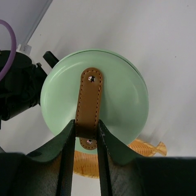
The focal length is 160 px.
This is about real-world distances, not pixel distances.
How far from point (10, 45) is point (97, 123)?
598 millimetres

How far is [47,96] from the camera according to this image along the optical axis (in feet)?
0.501

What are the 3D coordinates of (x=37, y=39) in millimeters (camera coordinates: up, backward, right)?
(208, -551, -214)

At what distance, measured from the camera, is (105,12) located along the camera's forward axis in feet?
1.604

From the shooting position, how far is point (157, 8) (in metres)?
0.444

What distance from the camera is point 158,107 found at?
0.407m

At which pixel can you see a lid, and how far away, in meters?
[122, 98], 0.149 meters

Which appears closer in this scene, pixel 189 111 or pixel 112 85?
pixel 112 85

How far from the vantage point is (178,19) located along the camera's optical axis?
42.4cm

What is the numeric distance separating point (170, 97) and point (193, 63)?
0.317 ft

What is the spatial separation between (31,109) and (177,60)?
0.450 m

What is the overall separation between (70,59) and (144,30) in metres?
0.372

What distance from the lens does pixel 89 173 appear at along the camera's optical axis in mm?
403

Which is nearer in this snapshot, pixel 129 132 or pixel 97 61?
pixel 97 61

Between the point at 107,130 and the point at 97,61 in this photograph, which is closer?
the point at 107,130

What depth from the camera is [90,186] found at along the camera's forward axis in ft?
1.397

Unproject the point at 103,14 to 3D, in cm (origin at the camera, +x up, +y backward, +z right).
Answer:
(25.5, -48.9, 1.8)

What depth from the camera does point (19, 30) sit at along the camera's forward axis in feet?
1.922
